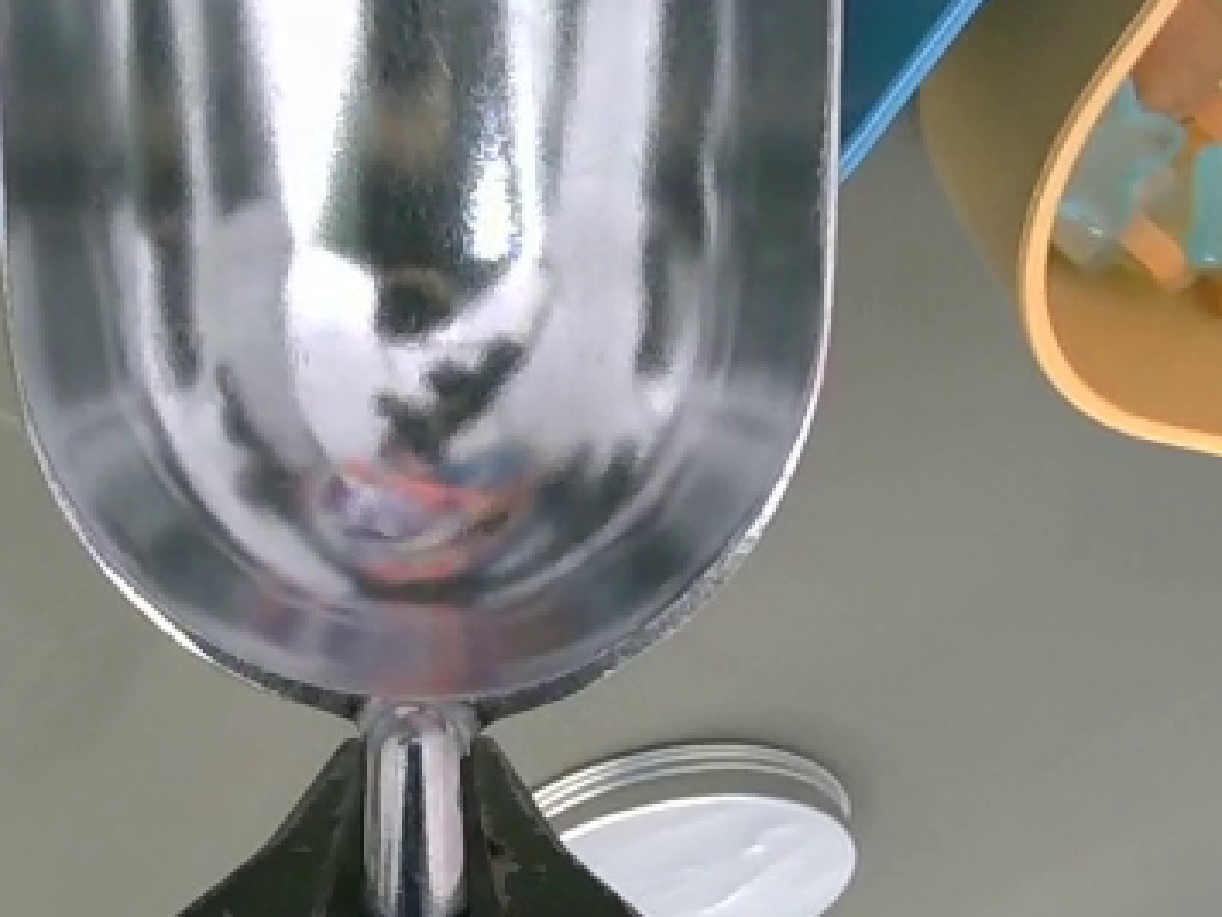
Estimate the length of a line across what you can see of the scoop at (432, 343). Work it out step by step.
Physical span ≈ 6.0 cm
Edges: (15, 343), (822, 343)
Span in the image = 822 − 15 = 807 px
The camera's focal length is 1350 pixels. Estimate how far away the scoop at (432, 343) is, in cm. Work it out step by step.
Depth = focal length × physical span ÷ span in the image = 1350 × 6.0 ÷ 807 = 10.0 cm
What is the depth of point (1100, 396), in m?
0.157
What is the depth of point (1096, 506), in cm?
23.5
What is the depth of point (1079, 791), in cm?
31.4
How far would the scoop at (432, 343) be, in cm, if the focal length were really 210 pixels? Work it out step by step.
Depth = focal length × physical span ÷ span in the image = 210 × 6.0 ÷ 807 = 1.6 cm
